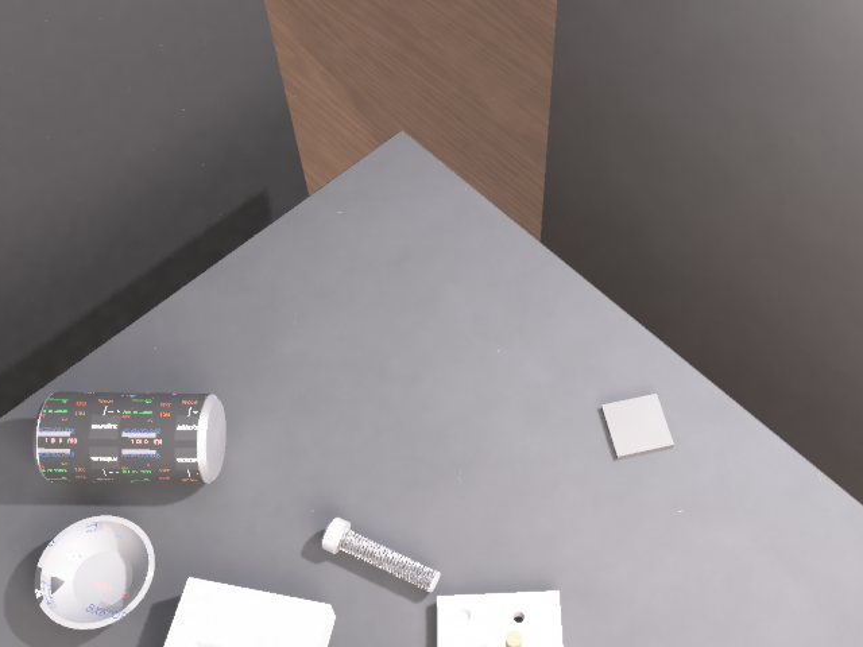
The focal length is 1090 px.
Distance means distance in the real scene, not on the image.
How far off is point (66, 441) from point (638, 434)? 17 inches
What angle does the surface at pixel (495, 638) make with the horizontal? 0°
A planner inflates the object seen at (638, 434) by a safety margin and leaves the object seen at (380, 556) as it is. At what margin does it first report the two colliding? 6 inches
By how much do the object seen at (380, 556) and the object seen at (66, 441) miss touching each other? 4 inches
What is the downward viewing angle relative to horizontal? 59°
